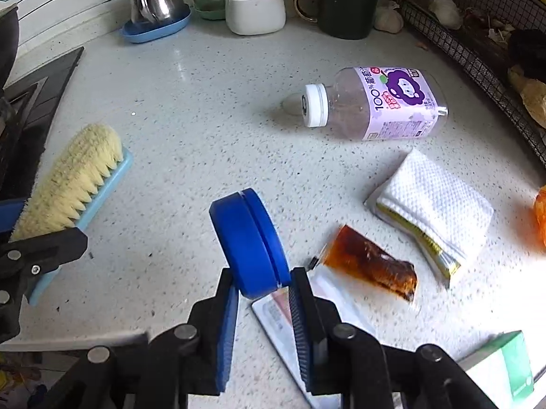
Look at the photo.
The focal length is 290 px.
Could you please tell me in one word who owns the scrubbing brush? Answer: Unknown
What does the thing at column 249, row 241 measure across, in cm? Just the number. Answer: 2.1
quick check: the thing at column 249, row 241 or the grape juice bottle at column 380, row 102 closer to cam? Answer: thing at column 249, row 241
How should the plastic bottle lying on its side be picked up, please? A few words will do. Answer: Grip its middle gently, without crushing
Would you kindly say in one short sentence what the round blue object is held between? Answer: The round blue object is between the gripper's two black fingers.
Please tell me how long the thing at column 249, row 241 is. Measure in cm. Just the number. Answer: 4.2
